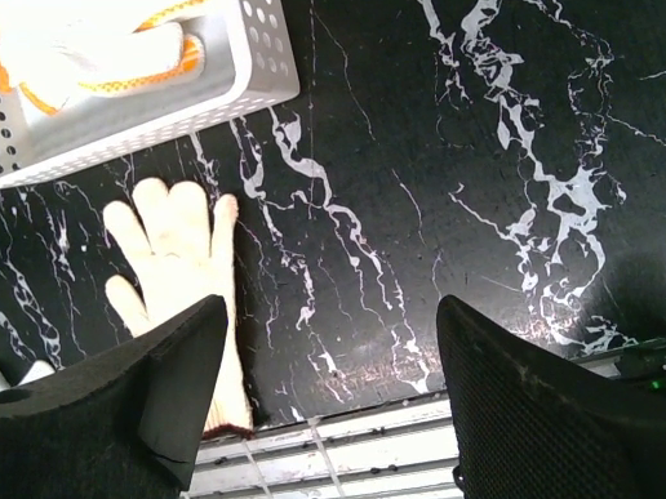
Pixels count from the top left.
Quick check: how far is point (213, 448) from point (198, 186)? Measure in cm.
~23 centimeters.
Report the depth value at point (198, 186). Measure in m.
~0.38 meters.
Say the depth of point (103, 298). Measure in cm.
~45 centimeters.
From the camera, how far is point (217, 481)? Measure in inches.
~17 inches.
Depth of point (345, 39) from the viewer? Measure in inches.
~12 inches.
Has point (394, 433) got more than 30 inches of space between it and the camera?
No.
